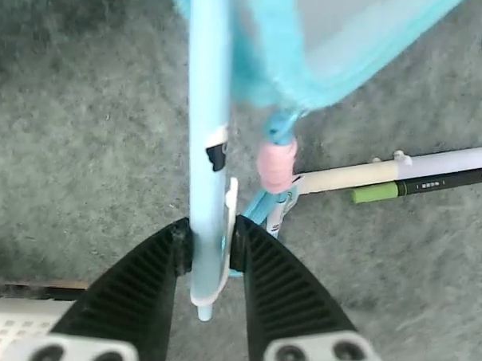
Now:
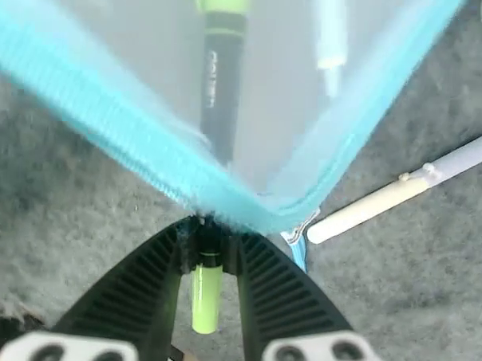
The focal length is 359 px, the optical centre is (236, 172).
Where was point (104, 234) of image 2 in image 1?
[60, 139]
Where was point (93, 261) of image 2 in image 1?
[35, 167]
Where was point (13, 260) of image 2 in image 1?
out of view
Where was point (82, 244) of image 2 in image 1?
[29, 142]
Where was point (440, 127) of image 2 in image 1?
[420, 133]
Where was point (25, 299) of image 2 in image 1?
out of view
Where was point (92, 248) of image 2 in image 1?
[40, 151]
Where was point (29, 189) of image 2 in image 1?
out of view
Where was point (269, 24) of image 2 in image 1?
out of view
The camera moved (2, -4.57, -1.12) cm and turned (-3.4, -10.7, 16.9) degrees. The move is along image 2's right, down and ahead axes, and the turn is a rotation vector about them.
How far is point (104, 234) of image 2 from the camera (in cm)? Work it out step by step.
In image 1: (60, 139)
Lens distortion: small
With the camera's turn undone = (60, 139) rotated by (3.4, 10.7, -16.9) degrees = (131, 161)
Disparity in y = 161 − 234 = -73 px
Pixels from centre = 161 − 172 = -11 px
Depth = (focal length × move down − pixels from centre × move ahead) ÷ disparity = (359 × (-4.57) − (-11) × (-1.12)) ÷ (-73) = (-1640.63 − 12.32) ÷ (-73) = -1652.95 ÷ (-73) = 22.6 cm
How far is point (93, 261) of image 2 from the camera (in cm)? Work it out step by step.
In image 1: (35, 167)
Lens distortion: small
With the camera's turn undone = (35, 167) rotated by (3.4, 10.7, -16.9) degrees = (119, 192)
Disparity in y = 192 − 261 = -69 px
Pixels from centre = 192 − 172 = 20 px
Depth = (focal length × move down − pixels from centre × move ahead) ÷ disparity = (359 × (-4.57) − 20 × (-1.12)) ÷ (-69) = (-1640.63 − (-22.4)) ÷ (-69) = -1618.23 ÷ (-69) = 23.5 cm
